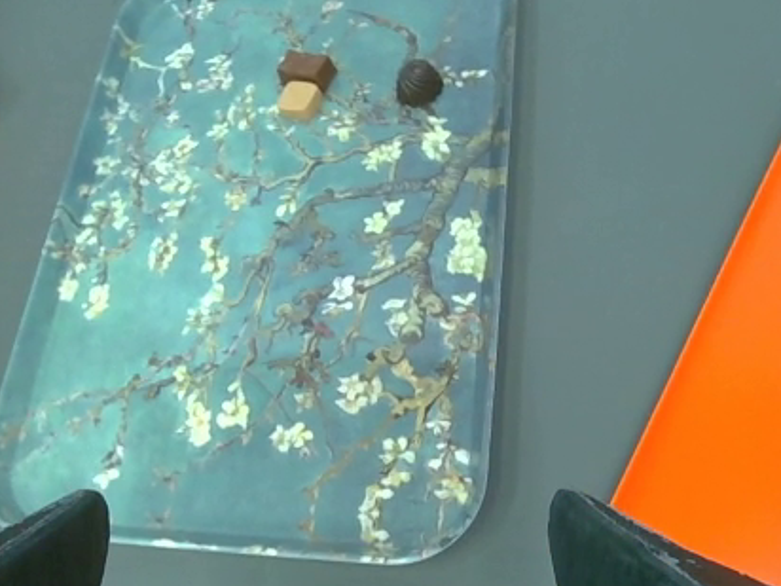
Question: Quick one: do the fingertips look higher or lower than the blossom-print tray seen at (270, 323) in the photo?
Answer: lower

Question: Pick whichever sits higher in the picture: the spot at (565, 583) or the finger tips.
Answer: the finger tips

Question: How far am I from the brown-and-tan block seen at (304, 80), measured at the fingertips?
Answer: 42.1 centimeters

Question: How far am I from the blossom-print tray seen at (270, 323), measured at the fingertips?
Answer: 30.6 centimeters

